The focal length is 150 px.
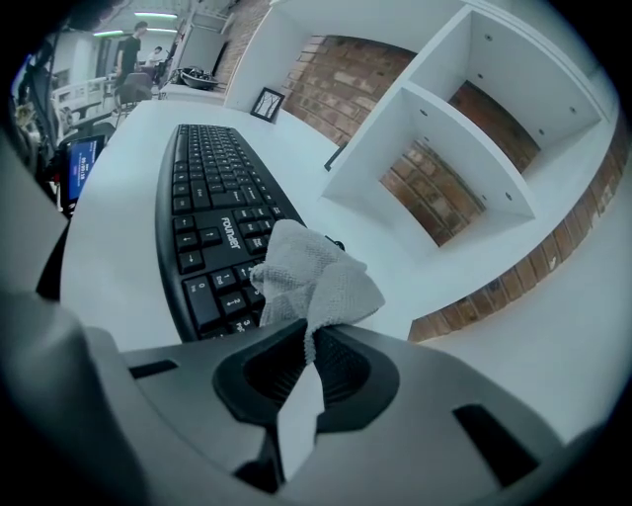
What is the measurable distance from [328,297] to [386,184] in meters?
0.50

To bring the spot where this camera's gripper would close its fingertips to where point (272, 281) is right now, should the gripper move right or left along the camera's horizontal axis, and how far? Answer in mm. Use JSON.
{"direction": "left", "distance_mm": 29}

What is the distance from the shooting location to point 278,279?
121mm

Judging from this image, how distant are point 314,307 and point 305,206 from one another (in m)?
0.18

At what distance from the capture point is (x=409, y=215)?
37.7 centimetres

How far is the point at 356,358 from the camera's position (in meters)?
0.06

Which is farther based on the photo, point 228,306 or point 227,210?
point 227,210

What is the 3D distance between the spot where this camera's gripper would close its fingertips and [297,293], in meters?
0.02

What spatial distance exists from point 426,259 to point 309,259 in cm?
37.8

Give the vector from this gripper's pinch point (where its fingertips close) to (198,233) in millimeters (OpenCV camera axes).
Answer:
(-93, -66, 4)

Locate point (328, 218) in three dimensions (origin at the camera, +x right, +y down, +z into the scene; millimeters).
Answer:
(25, -53, 259)

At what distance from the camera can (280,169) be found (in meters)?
0.29

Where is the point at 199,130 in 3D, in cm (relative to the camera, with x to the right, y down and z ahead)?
(-22.7, -23.4, 20.7)

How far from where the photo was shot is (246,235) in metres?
0.13

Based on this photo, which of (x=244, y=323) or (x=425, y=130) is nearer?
(x=244, y=323)

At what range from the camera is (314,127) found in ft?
1.85

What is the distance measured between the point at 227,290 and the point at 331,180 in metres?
0.24

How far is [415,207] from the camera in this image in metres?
0.42

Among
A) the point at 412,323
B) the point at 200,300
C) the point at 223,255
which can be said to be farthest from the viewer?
the point at 412,323

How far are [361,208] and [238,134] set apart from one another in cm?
34.1

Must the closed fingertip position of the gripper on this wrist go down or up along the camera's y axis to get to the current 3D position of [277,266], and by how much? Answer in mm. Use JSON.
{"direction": "up", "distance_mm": 38}

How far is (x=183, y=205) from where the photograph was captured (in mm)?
116

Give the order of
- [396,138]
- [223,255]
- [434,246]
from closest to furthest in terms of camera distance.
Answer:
[223,255] < [396,138] < [434,246]

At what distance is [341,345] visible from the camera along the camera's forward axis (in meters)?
0.07

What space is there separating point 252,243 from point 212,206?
61 millimetres

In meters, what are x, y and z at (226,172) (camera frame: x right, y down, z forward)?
(-0.118, -0.103, 0.172)
